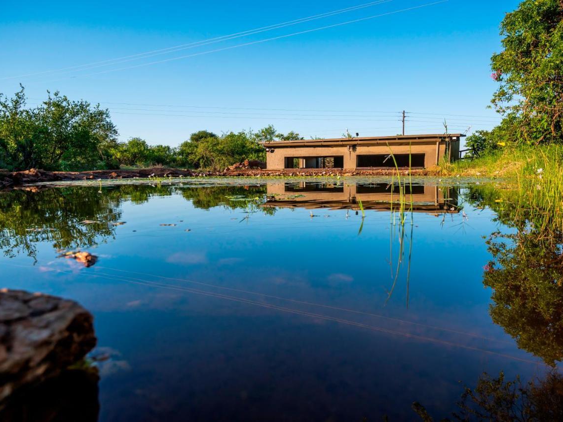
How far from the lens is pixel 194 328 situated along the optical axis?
146 cm

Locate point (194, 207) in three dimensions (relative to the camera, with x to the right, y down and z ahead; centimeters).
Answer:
(-162, -7, 591)

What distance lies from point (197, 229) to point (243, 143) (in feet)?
104

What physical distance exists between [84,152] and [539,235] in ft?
97.1

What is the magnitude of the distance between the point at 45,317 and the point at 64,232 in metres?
3.11

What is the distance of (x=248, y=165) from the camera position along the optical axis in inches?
1145

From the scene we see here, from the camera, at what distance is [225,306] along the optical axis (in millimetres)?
1687

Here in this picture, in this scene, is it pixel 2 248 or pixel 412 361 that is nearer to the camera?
pixel 412 361

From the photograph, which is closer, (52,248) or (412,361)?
(412,361)

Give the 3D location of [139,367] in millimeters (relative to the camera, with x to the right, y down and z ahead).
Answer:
(-527, 583, 1186)

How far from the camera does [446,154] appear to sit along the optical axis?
18313 mm

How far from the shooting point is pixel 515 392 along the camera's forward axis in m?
1.04

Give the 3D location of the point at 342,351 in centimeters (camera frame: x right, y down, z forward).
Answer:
(25, 57, 126)

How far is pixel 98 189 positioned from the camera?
11.1m

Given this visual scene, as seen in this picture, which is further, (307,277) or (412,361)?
(307,277)

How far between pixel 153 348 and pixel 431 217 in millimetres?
4107

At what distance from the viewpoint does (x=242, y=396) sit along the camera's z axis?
103 centimetres

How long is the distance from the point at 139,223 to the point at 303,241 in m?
2.43

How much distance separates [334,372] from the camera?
1134 mm

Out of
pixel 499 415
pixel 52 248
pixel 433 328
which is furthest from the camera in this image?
pixel 52 248

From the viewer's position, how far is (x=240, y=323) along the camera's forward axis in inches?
58.7

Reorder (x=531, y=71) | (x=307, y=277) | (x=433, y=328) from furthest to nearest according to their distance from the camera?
(x=531, y=71), (x=307, y=277), (x=433, y=328)

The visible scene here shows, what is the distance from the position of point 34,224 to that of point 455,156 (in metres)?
21.4
